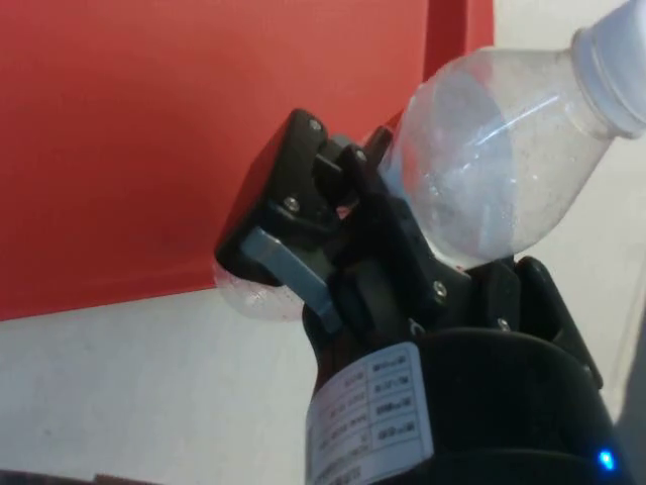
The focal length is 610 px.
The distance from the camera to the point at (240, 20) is 36.3 centimeters.
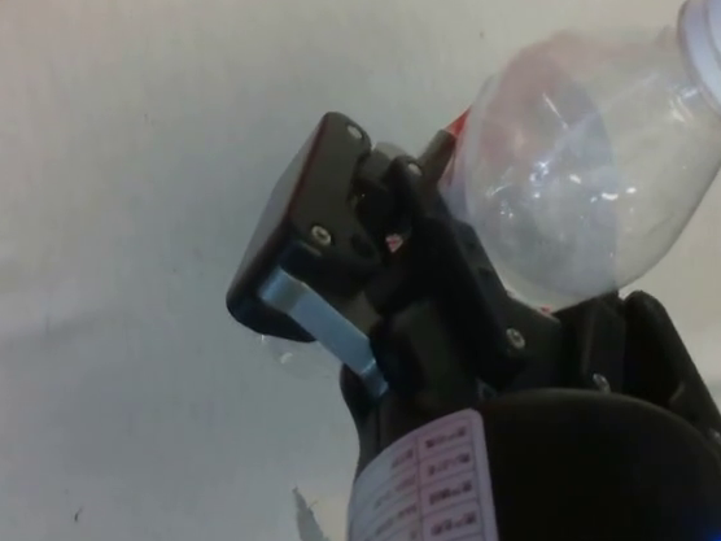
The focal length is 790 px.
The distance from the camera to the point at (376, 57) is 40.8 centimeters.
